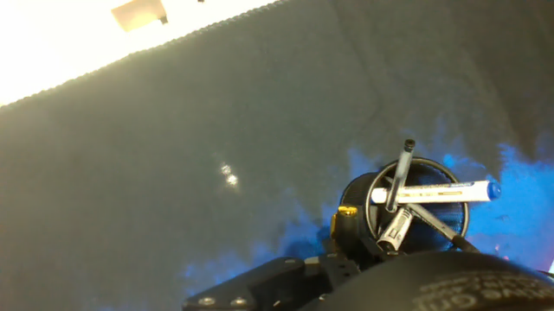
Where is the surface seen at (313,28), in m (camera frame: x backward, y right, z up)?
(-0.440, 0.035, 0.145)

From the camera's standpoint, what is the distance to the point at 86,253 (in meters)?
0.386

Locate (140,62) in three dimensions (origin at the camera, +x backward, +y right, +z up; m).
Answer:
(-0.416, -0.150, 0.100)

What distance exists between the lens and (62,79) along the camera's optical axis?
40.6cm

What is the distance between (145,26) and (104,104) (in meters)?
0.095

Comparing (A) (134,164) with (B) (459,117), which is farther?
(B) (459,117)

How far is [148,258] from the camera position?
1.285 ft

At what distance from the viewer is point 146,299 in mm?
386

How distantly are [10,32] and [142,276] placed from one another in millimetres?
288

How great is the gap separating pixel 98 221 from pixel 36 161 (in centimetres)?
8.6

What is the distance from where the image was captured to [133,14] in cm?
40.1

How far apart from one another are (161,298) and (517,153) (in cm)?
41.4

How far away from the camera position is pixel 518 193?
438 mm

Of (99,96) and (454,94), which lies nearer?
(99,96)

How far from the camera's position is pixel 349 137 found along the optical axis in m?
0.428

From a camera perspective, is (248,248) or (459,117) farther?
(459,117)

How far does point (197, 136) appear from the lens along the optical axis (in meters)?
0.412

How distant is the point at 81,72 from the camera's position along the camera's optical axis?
409 mm

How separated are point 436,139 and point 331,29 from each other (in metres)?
0.171

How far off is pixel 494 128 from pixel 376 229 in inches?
8.26

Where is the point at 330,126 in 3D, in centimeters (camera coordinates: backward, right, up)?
(-42.7, 5.2, 3.4)
